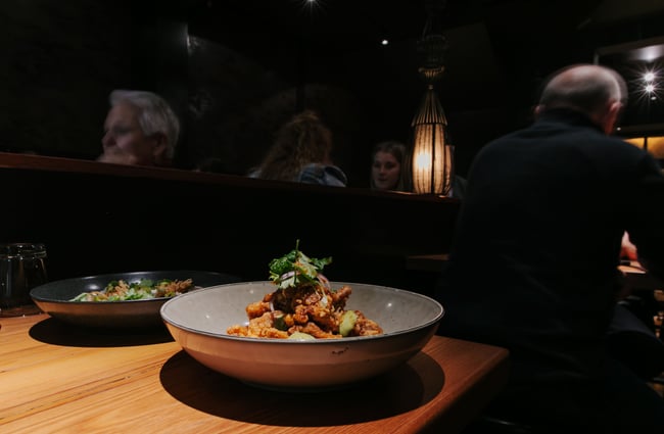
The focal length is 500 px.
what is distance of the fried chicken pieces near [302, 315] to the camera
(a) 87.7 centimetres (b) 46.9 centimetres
b
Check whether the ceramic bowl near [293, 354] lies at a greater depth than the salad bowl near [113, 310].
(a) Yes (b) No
b
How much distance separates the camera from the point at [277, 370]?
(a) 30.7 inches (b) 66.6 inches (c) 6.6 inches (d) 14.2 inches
d
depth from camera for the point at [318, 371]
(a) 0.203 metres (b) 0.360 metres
b
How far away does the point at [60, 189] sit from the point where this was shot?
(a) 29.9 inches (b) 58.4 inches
a
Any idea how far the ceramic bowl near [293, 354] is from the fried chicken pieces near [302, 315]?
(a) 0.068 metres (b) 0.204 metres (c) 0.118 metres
c
